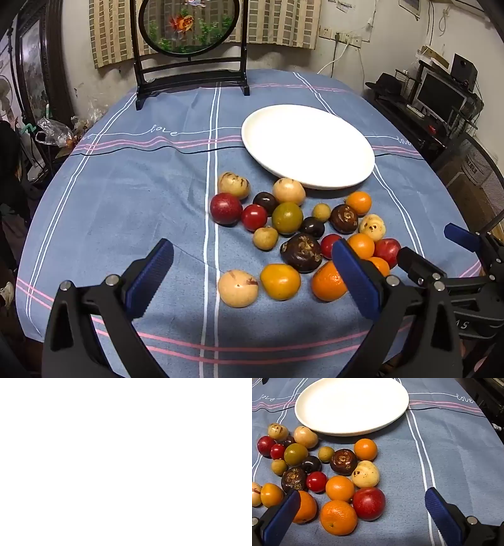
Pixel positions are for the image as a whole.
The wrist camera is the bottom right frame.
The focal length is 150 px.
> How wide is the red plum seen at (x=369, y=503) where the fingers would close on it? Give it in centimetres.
4 centimetres.
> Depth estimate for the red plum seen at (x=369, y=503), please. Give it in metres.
0.16 metres.
